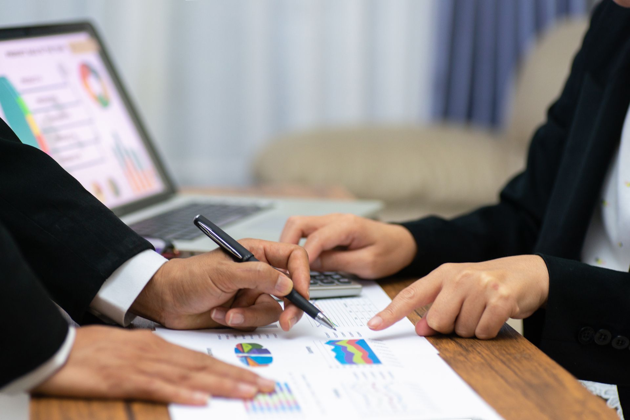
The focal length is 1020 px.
### How far off is the black pen at (249,257) from whoever took this picture?
80.6cm

### How big is the black pen at (249,257) along its longest side?
14.2cm

### I'd like the distance from the camera to the laptop keyboard.
117.1cm

